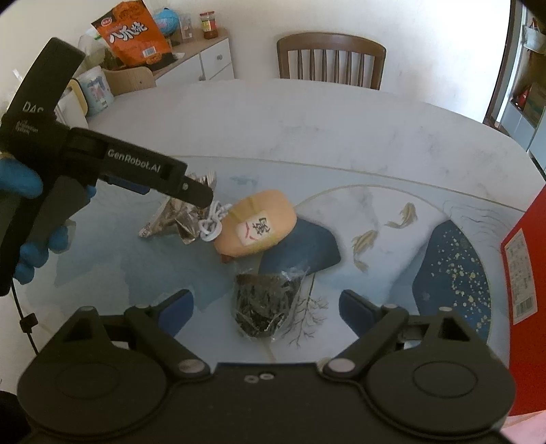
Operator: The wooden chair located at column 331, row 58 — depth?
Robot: The wooden chair located at column 331, row 58 sits about 87.4 cm away.
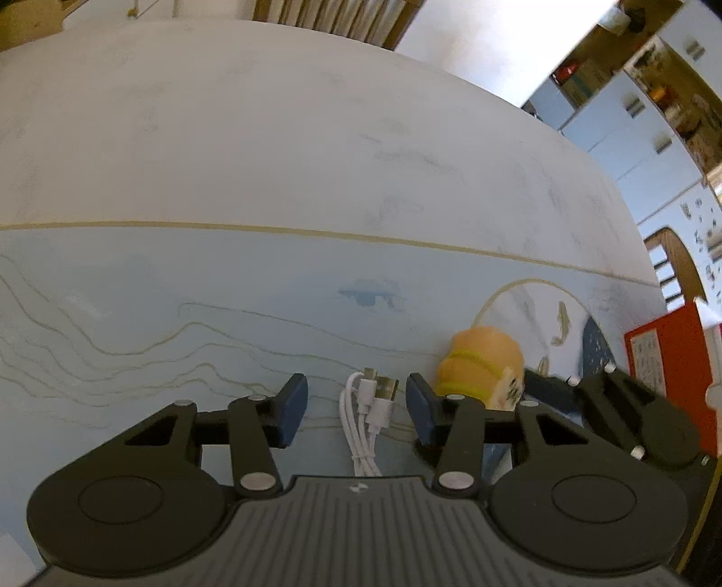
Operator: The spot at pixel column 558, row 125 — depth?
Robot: The spot at pixel column 558, row 125 sits about 206.4 cm away.
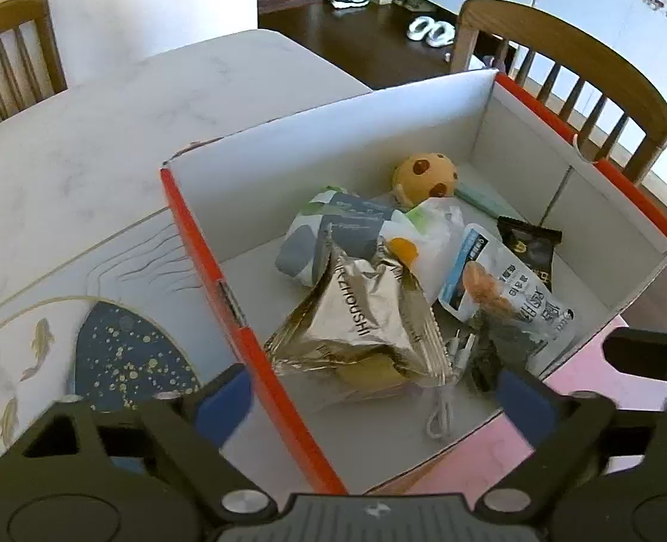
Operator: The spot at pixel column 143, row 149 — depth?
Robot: The spot at pixel column 143, row 149 sits about 42.3 cm away.
